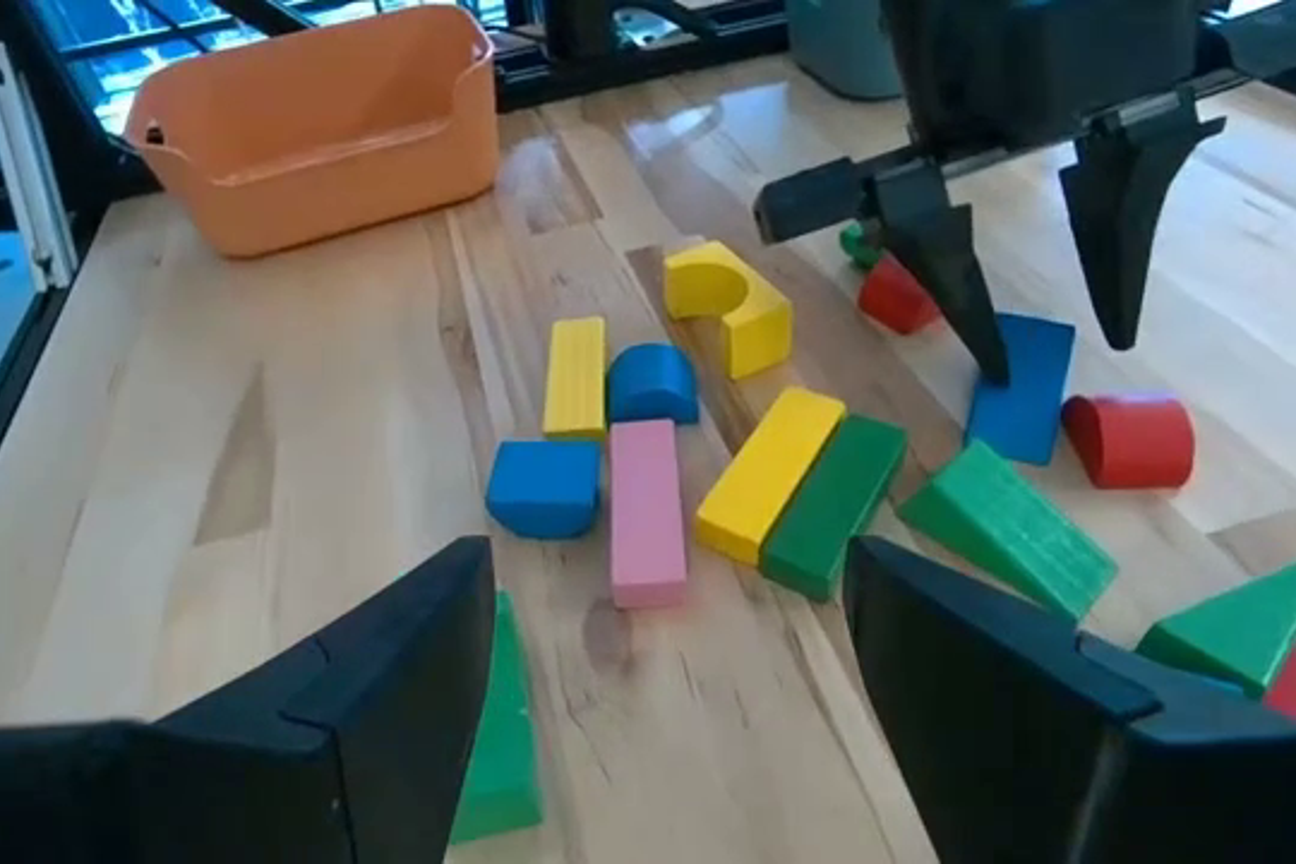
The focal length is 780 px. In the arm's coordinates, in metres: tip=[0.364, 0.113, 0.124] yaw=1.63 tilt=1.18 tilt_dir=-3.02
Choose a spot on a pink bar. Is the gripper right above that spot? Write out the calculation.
Pink bar: at (644, 510)
Going straight down, the gripper lands: below the image
Offset right in the image ≈ -0.014 m
Offset up in the image ≈ 0.113 m
Image right, in the arm's axes = (cos(yaw), sin(yaw)) = (cos(1.63), sin(1.63)) = (-0.059, 0.998)
Image up, in the arm's axes = (-sin(yaw), cos(yaw)) = (-0.998, -0.059)
Move = offset right × image right + offset up × image up = -0.014 × (-0.059, 0.998) + 0.113 × (-0.998, -0.059) = (-0.112, -0.021) m
Target = tip + move = (0.364, 0.113) + (-0.112, -0.021) = (0.252, 0.092) m
Distance to move = √((-0.112)² + (-0.021)²) = 0.114 m
Lined up (within 0.02 m)? 0.114 ≥ 0.02, so no
